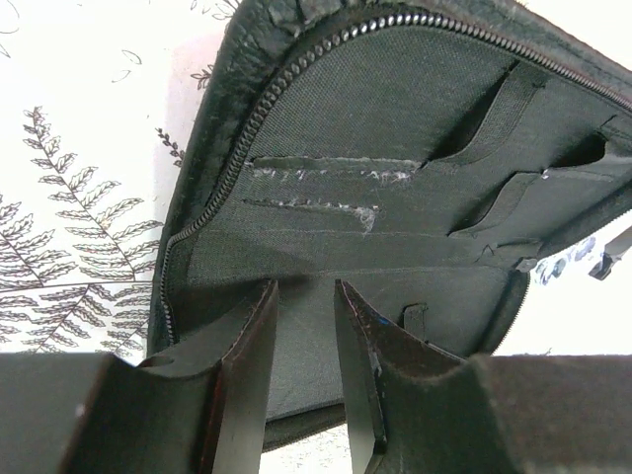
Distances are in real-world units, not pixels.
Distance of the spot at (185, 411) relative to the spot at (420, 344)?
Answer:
5.3 cm.
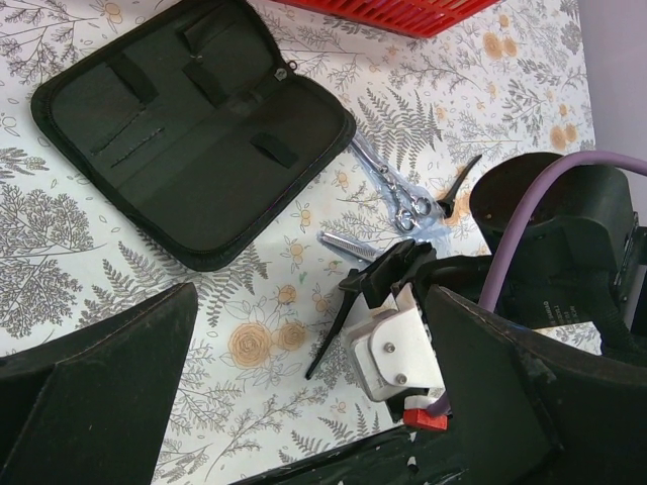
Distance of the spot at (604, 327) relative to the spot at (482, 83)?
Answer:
42.6 cm.
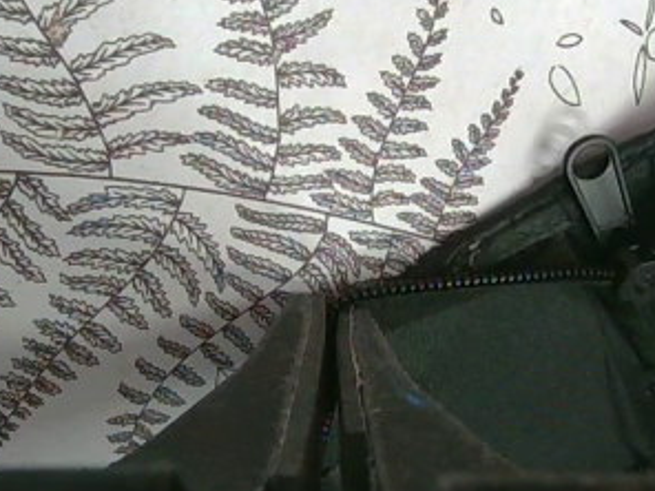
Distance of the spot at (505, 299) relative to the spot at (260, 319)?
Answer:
4.5 cm.
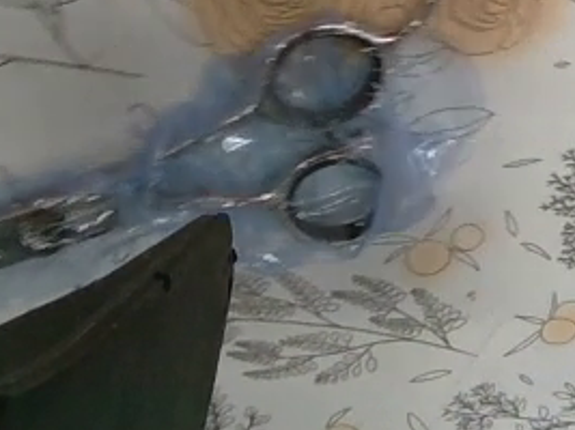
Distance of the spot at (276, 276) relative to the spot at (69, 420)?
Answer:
11.9 cm.
